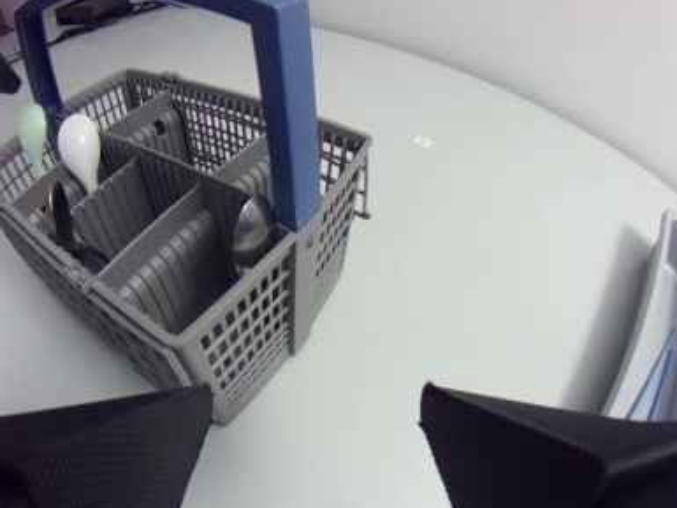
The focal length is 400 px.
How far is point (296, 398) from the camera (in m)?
0.241
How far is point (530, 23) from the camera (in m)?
0.438
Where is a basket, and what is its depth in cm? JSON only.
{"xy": [206, 326], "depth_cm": 13.7}
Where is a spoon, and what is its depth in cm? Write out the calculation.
Pixel: (254, 232)
Opposite edges: (253, 195), (253, 264)
Size in pixels = 264 - 195 = 69 px
Actual size ~ 2.7 cm
Depth = focal length * actual size / size in pixels = 400 * 2.7 / 69 = 15.7 cm
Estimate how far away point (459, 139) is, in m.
0.421
